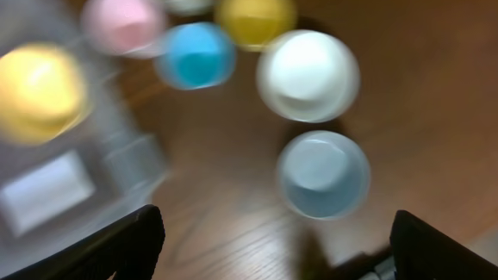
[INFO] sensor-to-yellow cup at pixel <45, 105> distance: 15.4 inches
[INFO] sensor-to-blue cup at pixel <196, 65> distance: 14.9 inches
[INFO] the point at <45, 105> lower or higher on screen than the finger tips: higher
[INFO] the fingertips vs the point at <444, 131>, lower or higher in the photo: lower
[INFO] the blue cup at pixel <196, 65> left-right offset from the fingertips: 4.2 inches to the left
